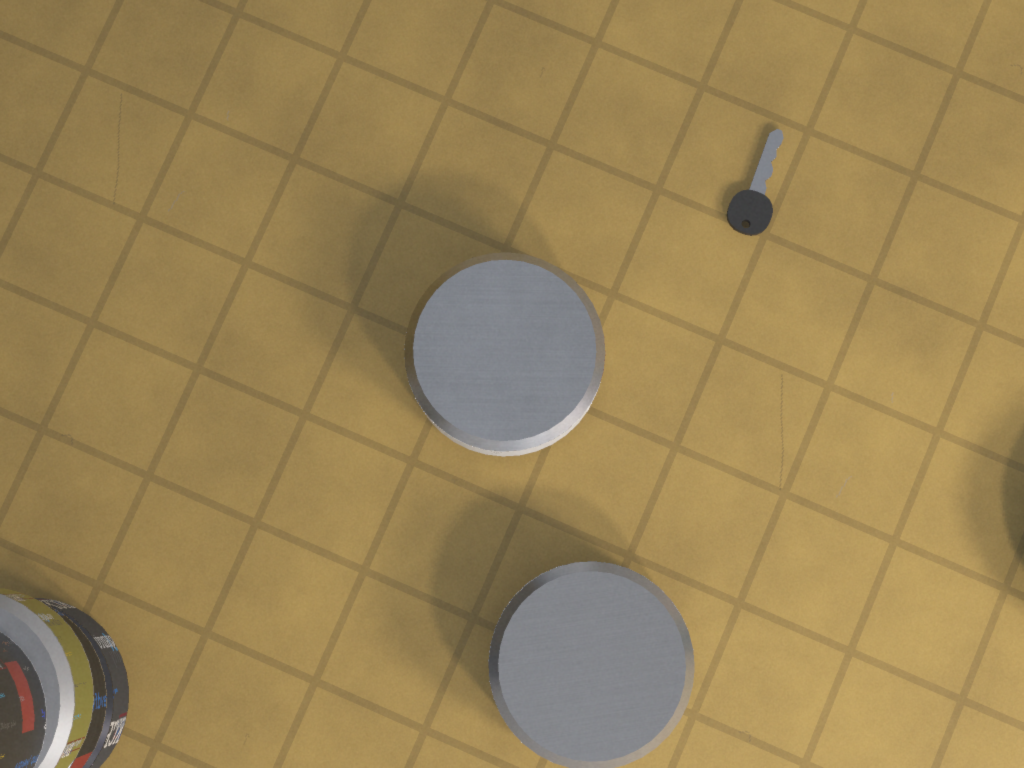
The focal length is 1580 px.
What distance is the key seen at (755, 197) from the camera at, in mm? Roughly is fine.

702 mm

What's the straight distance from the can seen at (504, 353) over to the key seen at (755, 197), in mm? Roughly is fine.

138 mm

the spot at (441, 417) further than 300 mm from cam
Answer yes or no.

yes

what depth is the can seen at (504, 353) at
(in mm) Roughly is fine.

663 mm

